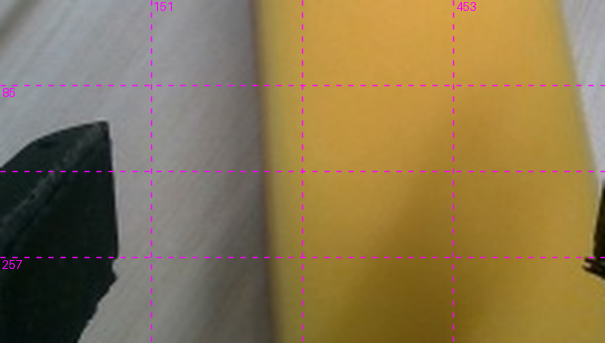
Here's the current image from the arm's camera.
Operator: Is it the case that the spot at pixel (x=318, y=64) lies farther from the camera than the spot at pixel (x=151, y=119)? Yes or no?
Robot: no
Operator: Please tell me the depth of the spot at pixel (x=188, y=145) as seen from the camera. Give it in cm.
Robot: 15.5 centimeters
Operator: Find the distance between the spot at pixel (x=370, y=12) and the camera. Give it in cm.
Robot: 13.5 centimeters
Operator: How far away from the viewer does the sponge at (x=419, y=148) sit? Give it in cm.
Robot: 13.1 centimeters
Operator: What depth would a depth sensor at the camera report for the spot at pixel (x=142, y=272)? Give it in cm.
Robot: 14.9 centimeters
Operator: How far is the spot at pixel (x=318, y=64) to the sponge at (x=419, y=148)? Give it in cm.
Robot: 2.8 centimeters
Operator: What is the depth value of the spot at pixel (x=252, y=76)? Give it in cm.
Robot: 16.0 centimeters
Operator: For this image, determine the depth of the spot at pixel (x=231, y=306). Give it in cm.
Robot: 15.0 centimeters
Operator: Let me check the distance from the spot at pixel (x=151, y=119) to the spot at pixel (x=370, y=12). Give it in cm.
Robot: 6.0 centimeters
